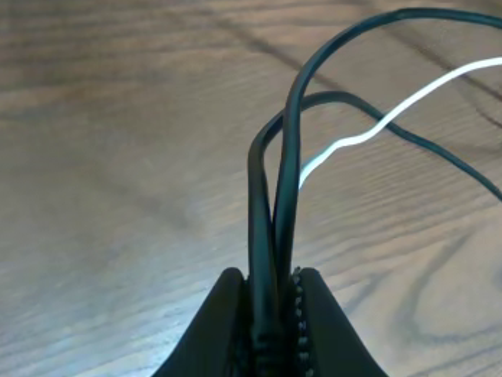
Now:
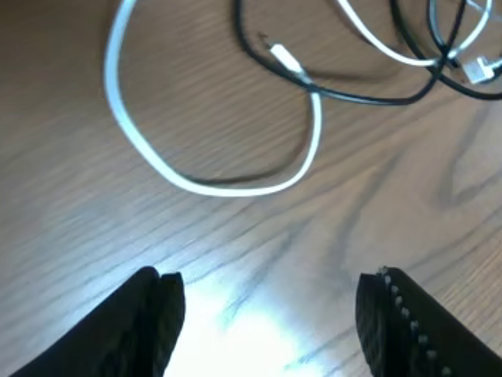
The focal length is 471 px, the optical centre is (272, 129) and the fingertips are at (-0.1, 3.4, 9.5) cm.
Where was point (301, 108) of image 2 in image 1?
[391, 184]
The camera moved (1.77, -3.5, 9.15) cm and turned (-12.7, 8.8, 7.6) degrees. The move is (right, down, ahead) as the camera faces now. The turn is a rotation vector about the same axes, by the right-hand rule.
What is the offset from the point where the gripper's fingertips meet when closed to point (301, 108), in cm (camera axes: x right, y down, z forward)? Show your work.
Match in image 1: (391, 184)
Lens distortion: small
With the camera's turn undone = (391, 184) rotated by (12.7, -8.8, -7.6) degrees = (316, 68)
Shift in y = 68 - 108 = -40 px
Pixels from centre = 68 - 129 = -61 px
Depth = (focal length * move down - pixels from centre * move ahead) / shift = (471 * (-3.5) - (-61) * 9.15) / (-40) = (-1648.5 - (-558.15)) / (-40) = -1090.35 / (-40) = 27.3 cm
Right of the camera = (x - centre x) * depth / focal length = (301 - 272) * 27.3 / 471 = 1.7 cm
Down from the camera = (y - centre y) * depth / focal length = (108 - 129) * 27.3 / 471 = -1.2 cm
From the fingertips = (right, down, depth) - fingertips = (1.7, -1.2, 27.3) - (-0.1, 3.4, 9.5) = (1.8, -4.6, 17.8) cm
Would the fingertips close on that exact spot? no
